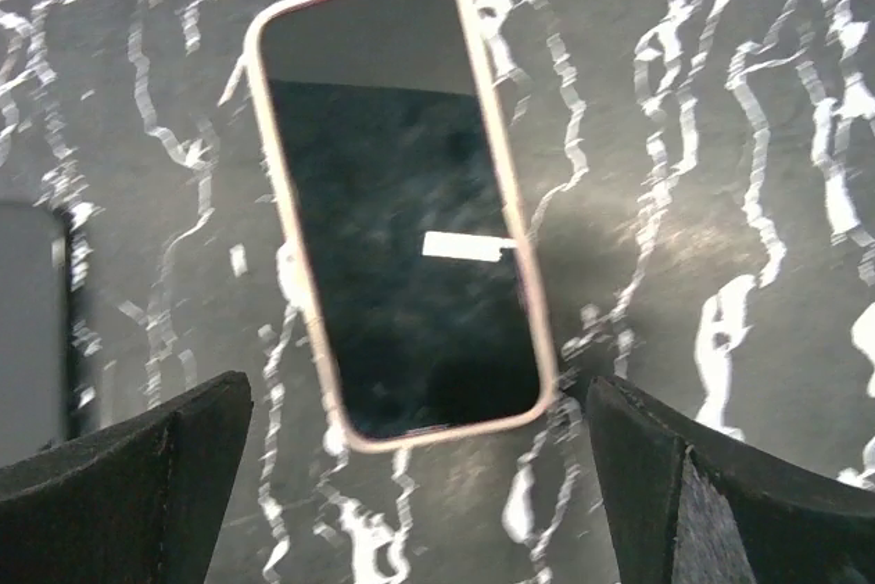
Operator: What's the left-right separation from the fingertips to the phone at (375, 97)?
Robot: 1.4 centimetres to the left to line up with the phone at (375, 97).
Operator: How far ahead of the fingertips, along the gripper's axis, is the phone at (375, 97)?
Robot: That'd be 9.7 centimetres.
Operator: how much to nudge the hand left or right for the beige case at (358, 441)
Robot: Approximately 2.2 centimetres to the left.
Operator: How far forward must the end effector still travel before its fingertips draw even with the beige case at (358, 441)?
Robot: 1.6 centimetres forward.
